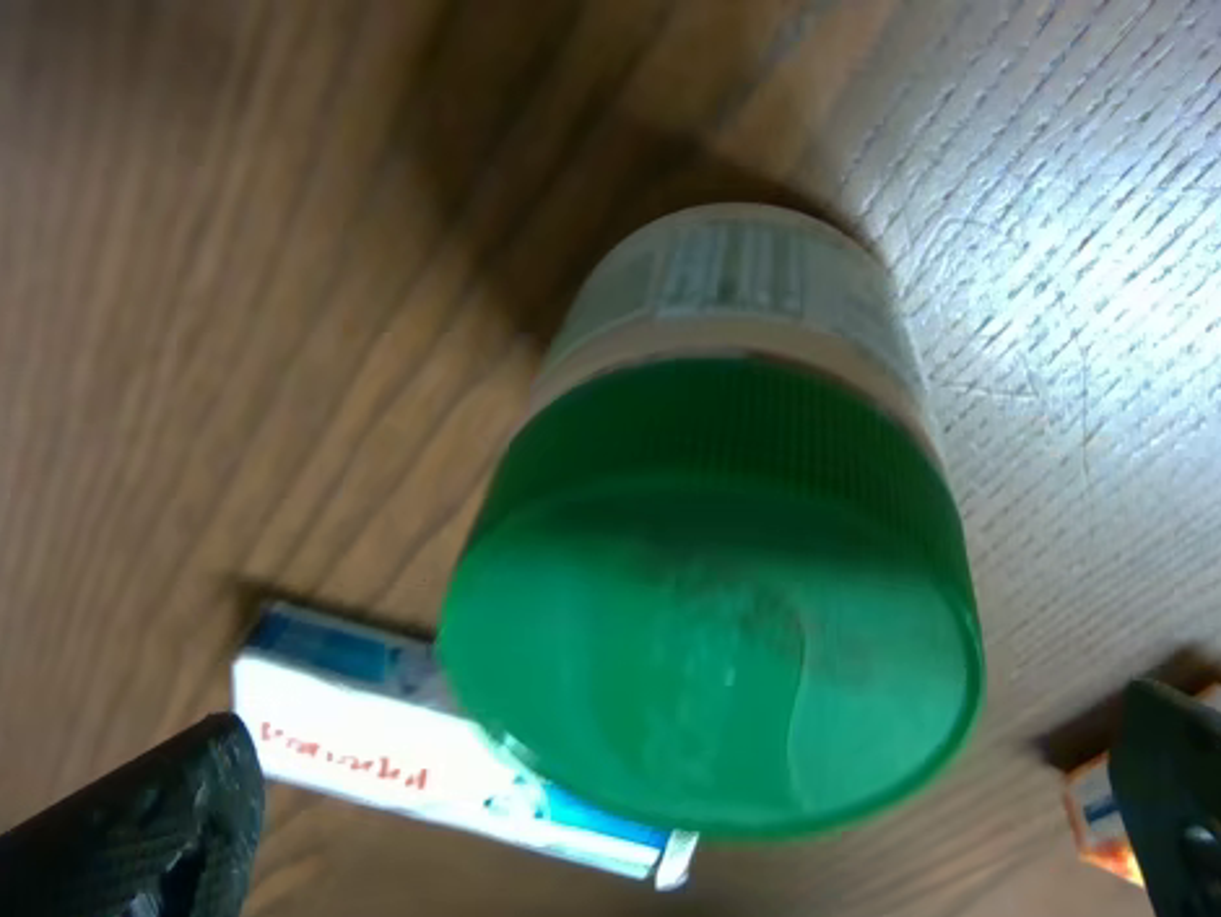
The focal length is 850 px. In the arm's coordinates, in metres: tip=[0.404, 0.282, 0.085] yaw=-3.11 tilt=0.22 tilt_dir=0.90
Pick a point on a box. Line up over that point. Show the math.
Box: at (359, 731)
Where the gripper would land: (680, 692)
Gap right in the image ≈ -0.092 m
Gap up in the image ≈ -0.099 m
Image right, in the arm's axes = (cos(yaw), sin(yaw)) = (cos(-3.11), sin(-3.11)) = (-1.000, -0.032)
Image up, in the arm's axes = (-sin(yaw), cos(yaw)) = (0.032, -1.000)
Move = gap right · image right + gap up · image up = -0.092 · (-1.000, -0.032) + (-0.099) · (0.032, -1.000) = (0.089, 0.102) m
Goal = tip + move = (0.404, 0.282) + (0.089, 0.102) = (0.493, 0.384) m
Distance to move = √(0.089² + 0.102²) = 0.135 m
Lined up already (within 0.02 m)? 0.135 ≥ 0.02, so no
